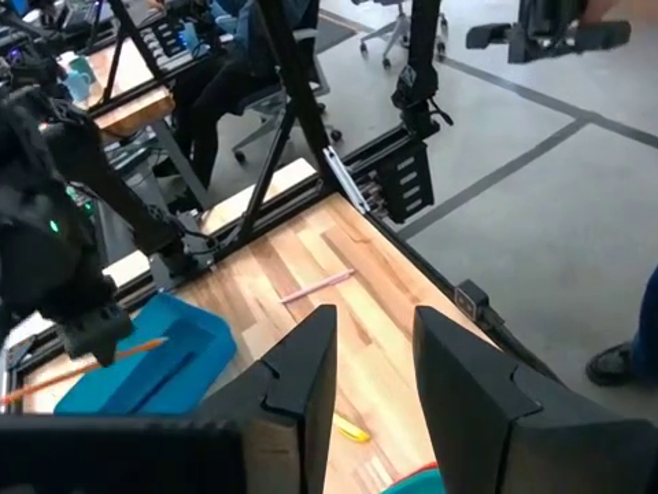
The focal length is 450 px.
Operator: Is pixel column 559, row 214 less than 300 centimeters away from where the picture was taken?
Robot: Yes.
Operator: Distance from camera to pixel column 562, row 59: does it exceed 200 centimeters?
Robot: Yes.
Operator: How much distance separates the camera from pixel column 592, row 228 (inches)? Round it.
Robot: It's about 70 inches away.
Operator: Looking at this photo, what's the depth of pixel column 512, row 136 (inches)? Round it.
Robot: I'd estimate 92 inches.
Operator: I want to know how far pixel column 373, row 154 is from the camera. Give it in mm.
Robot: It's 1007 millimeters away.
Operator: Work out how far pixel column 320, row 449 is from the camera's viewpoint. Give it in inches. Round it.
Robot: That's 3 inches.
